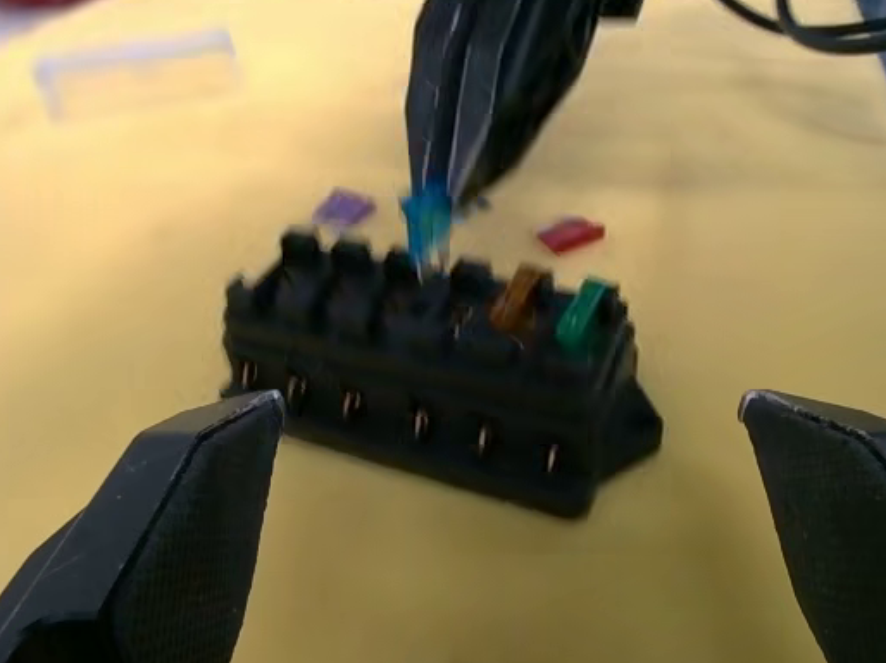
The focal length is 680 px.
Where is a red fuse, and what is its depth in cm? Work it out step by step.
Position in the image: (571, 236)
Endpoints: (542, 242), (598, 224)
Span in the image = √((598 - 542)² + (242 - 224)²) = 59 px
True span ≈ 2.1 cm
Distance = focal length × true span / span in the image = 680 × 2.1 / 59 = 24.2 cm
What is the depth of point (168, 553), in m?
0.07
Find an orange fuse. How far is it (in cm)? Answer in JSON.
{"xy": [516, 295], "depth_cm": 14.9}
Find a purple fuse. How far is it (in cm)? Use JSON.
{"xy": [343, 207], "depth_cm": 25.6}
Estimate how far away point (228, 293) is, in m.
0.17
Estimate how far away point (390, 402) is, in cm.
15.8
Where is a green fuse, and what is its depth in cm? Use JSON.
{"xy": [581, 314], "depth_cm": 14.3}
